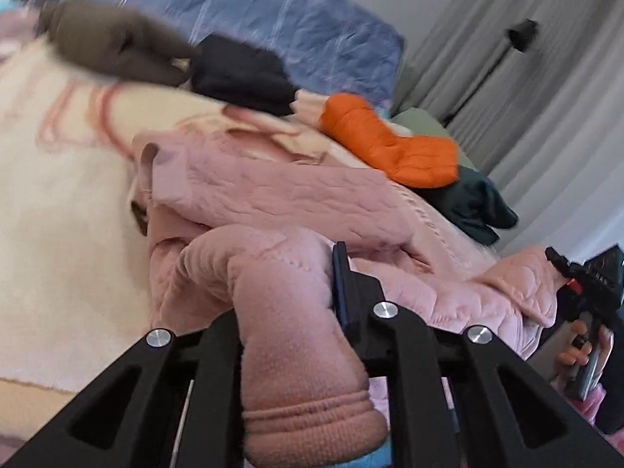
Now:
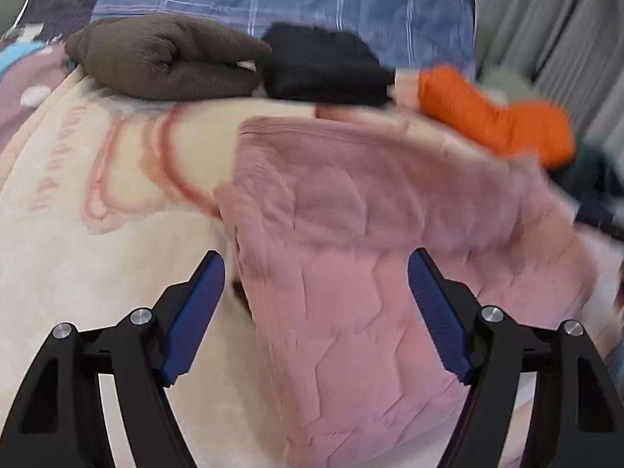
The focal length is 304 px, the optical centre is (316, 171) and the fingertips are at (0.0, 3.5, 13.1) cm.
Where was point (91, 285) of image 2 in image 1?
[35, 183]
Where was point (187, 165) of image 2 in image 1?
[118, 123]
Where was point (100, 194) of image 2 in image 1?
[52, 128]
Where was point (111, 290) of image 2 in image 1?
[48, 187]
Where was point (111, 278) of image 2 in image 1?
[50, 180]
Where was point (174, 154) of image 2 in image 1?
[110, 114]
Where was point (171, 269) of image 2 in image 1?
[92, 181]
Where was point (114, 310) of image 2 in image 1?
[47, 199]
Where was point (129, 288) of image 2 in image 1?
[62, 187]
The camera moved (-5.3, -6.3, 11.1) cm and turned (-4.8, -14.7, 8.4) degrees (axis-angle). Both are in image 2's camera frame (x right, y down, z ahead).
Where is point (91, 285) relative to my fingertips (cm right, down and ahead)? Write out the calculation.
Same point in image 1: (35, 183)
Lens distortion: too large to triangulate
Depth ≈ 18.7 cm
Right of the camera ≈ -18.6 cm
Down from the camera ≈ 9.5 cm
From the fingertips = (right, down, depth) - fingertips = (-18.6, 9.5, 18.7) - (0.0, 3.5, 13.1) = (-18.6, 6.0, 5.6) cm
Is that point where the fingertips would close? no
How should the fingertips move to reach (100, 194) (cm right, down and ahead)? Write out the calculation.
Same point in image 1: (52, 128)
Lens distortion: too large to triangulate
Depth ≈ 25.8 cm
Right of the camera ≈ -22.5 cm
Down from the camera ≈ 2.4 cm
From the fingertips = (right, down, depth) - fingertips = (-22.5, 2.4, 25.8) - (0.0, 3.5, 13.1) = (-22.5, -1.1, 12.7) cm
Is that point where the fingertips would close? no
